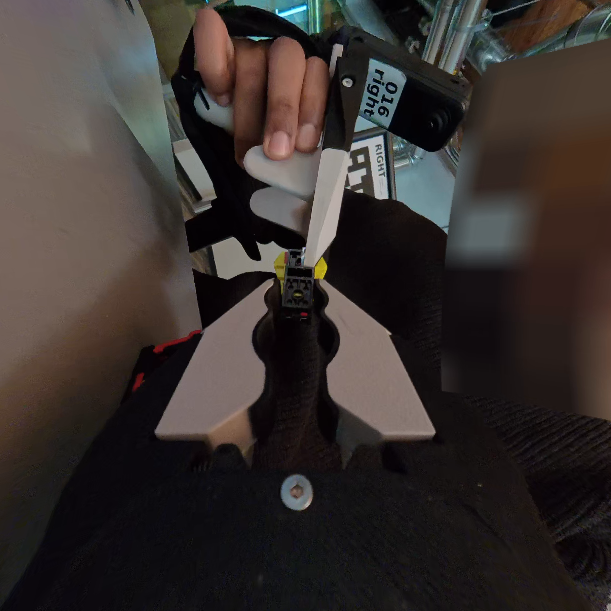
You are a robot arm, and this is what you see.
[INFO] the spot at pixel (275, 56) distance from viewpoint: 157mm.
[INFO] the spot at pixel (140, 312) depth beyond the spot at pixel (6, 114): 48mm.
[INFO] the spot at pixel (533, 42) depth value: 2299mm.
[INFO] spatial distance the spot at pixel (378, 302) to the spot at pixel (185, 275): 199mm.
